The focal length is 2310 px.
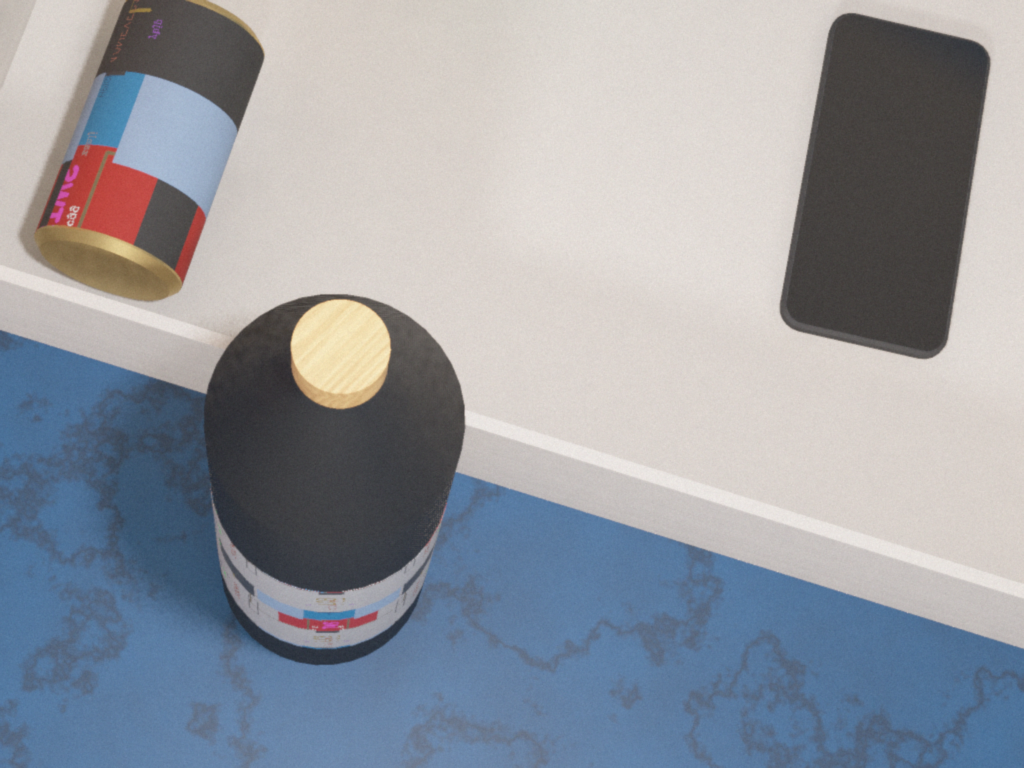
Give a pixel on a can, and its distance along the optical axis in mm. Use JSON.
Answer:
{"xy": [150, 147], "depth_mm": 973}

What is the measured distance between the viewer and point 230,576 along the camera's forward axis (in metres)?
0.912

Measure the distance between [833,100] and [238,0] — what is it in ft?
0.917

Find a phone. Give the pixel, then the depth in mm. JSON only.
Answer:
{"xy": [886, 187], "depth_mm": 1063}

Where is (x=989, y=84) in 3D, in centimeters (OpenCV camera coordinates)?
(22.6, -14.2, 109.2)

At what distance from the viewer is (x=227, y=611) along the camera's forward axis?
0.989 meters

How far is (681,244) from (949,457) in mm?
154

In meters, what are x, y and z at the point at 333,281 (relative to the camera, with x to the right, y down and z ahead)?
(-0.080, -0.046, 1.033)

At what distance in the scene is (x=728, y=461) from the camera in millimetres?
1026

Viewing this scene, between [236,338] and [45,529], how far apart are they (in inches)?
9.84

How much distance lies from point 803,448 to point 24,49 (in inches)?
15.59

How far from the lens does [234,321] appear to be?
1023 millimetres

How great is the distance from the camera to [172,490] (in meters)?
1.002

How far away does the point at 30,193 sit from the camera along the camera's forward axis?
3.384ft

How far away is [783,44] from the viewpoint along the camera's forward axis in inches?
42.84

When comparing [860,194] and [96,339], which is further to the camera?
[860,194]

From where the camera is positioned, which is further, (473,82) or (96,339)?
(473,82)

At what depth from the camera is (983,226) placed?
42.16 inches
